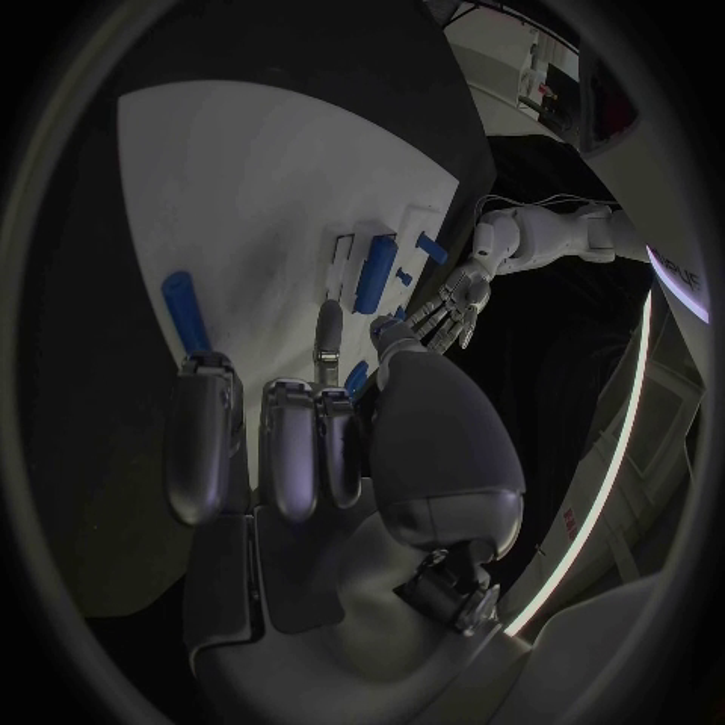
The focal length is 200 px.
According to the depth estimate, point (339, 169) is 4.4 inches from the camera.
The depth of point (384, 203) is 6.5 inches.
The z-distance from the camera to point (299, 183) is 3.9 inches.
